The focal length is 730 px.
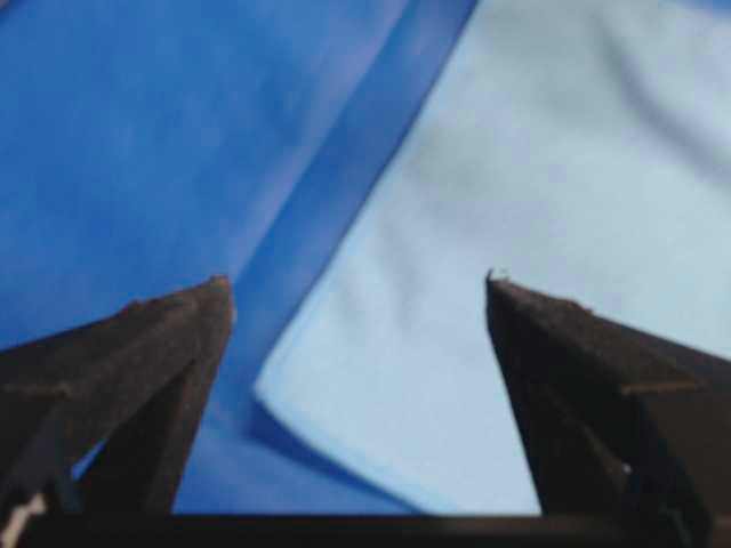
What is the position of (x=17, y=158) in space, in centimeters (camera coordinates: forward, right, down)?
(29.4, -13.6, -4.5)

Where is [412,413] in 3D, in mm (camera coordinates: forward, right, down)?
(253, 21, 50)

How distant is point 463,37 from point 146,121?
151 mm

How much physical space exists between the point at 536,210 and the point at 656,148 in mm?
66

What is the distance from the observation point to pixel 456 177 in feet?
0.99

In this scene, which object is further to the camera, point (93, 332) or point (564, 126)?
point (564, 126)

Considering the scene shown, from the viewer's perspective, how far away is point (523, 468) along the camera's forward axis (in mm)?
248

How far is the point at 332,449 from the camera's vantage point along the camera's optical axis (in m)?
0.25

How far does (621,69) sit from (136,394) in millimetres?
297

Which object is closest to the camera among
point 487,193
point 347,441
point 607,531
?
point 607,531

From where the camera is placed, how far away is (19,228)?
278 millimetres

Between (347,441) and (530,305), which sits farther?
(347,441)

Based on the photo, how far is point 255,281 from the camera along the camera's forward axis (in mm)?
274

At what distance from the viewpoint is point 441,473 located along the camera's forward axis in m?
0.24

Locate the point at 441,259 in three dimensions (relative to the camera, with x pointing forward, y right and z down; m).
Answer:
(0.283, 0.035, -0.004)

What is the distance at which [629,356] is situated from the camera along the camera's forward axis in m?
0.11

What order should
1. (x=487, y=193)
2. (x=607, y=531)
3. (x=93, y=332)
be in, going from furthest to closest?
1. (x=487, y=193)
2. (x=93, y=332)
3. (x=607, y=531)

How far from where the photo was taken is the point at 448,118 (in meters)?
0.32

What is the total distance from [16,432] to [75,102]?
0.25 meters

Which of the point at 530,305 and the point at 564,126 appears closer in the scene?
the point at 530,305

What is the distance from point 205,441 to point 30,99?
169 millimetres

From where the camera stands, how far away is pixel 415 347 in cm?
26.5

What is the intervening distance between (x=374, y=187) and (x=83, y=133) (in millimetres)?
123
